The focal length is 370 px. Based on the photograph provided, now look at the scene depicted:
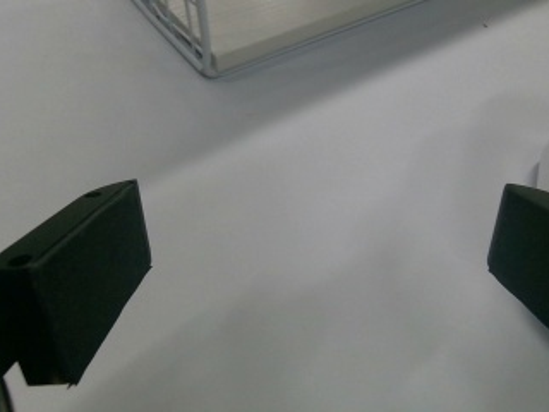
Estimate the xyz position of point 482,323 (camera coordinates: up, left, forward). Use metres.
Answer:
(-0.044, -0.077, 0.134)

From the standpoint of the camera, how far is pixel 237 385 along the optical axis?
12.1 centimetres

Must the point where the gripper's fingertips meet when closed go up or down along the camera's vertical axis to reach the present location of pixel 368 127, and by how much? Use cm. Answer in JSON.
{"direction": "up", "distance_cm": 4.2}

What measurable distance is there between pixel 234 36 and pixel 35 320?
183 millimetres

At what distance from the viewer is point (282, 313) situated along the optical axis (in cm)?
13.5

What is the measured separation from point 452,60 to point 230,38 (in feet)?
0.446

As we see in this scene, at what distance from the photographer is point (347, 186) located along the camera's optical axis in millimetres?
168

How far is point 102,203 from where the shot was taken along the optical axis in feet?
0.264

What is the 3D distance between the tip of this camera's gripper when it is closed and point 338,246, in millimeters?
43

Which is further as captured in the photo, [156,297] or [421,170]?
[421,170]

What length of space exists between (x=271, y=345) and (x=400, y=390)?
4.5 centimetres

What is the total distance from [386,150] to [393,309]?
0.081 m

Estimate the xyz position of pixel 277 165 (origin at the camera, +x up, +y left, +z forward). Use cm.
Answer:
(1.9, -0.1, 17.4)

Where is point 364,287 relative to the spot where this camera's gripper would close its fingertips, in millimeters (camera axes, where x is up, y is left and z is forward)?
(-29, -19, 30)

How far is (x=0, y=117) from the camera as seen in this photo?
0.186 meters

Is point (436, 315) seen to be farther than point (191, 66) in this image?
No

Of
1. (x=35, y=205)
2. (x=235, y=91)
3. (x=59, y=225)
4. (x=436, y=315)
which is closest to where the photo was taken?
(x=59, y=225)

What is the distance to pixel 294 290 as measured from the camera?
140 mm

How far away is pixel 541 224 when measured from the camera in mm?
77

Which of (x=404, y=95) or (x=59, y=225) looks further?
(x=404, y=95)

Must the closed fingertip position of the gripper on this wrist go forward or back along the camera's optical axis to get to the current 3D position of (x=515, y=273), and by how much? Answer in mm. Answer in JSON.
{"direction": "back", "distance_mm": 27}

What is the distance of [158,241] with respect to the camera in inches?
5.91

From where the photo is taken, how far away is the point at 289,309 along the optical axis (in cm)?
13.5

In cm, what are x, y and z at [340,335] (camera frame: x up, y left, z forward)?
(-4.6, -2.3, 13.0)

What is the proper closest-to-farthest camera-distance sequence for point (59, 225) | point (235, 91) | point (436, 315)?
point (59, 225) < point (436, 315) < point (235, 91)

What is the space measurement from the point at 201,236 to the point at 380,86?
0.434 feet

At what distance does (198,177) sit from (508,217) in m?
0.123
